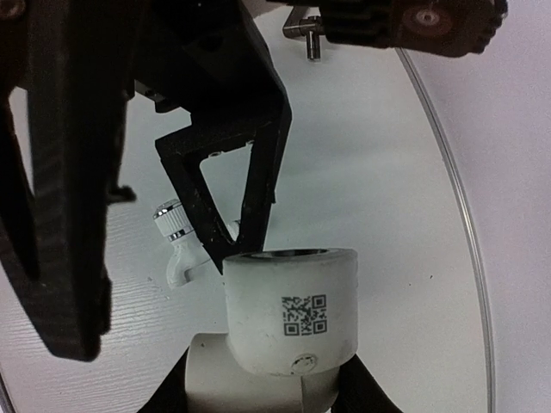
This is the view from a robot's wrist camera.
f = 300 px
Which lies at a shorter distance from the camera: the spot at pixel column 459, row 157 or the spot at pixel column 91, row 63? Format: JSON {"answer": "spot at pixel column 91, row 63"}
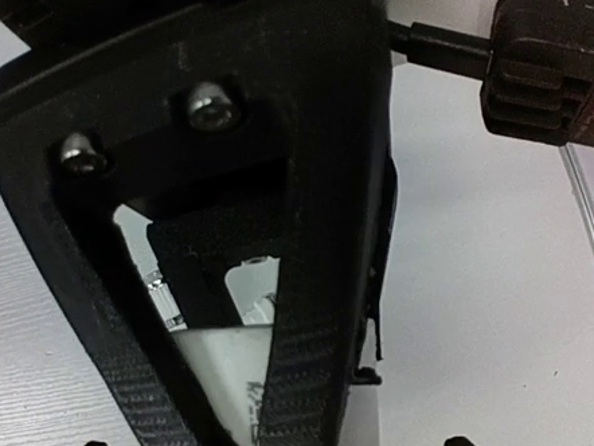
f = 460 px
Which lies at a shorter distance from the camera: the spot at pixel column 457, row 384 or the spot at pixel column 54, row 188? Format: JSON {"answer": "spot at pixel column 54, row 188"}
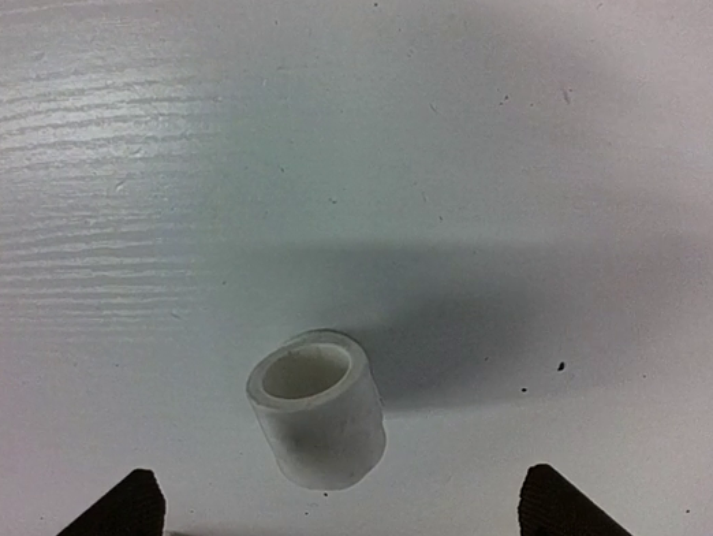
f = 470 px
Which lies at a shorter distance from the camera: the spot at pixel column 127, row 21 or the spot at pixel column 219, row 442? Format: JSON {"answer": "spot at pixel column 127, row 21"}
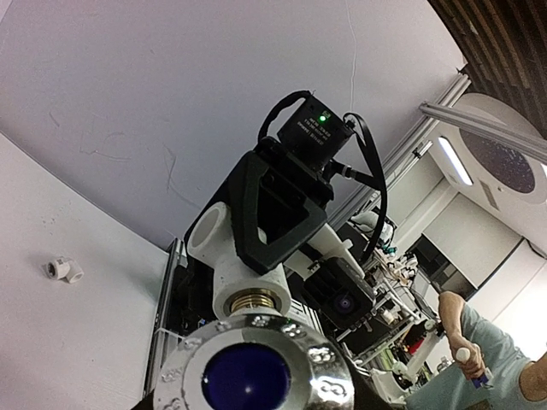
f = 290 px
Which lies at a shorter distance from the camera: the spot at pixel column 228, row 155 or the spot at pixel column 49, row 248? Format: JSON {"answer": "spot at pixel column 49, row 248"}
